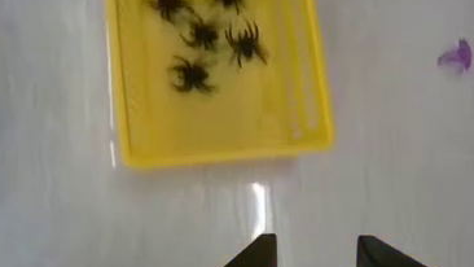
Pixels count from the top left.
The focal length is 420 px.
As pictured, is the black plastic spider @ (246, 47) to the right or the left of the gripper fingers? Left.
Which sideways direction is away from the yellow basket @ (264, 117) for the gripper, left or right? Right.
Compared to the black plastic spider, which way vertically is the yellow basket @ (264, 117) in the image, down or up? Down.
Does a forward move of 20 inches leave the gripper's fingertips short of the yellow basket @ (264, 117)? No.
